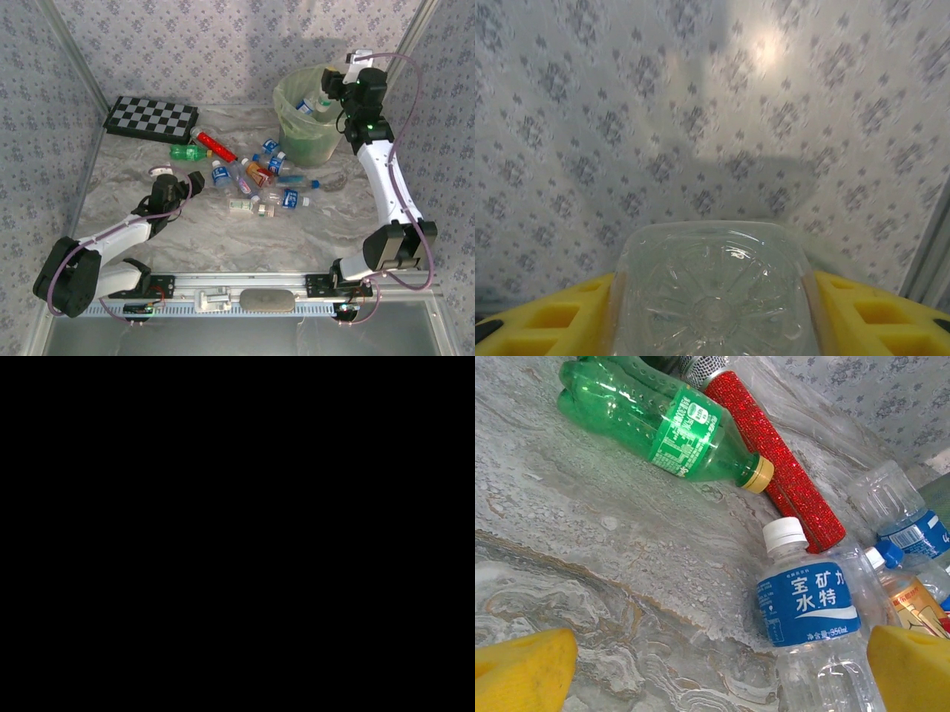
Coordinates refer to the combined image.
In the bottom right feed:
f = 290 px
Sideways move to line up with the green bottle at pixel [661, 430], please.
Around 3.9 cm left.

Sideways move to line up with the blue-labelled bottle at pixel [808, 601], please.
Around 5.5 cm right.

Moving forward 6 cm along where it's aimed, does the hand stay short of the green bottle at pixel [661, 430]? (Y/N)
Y.

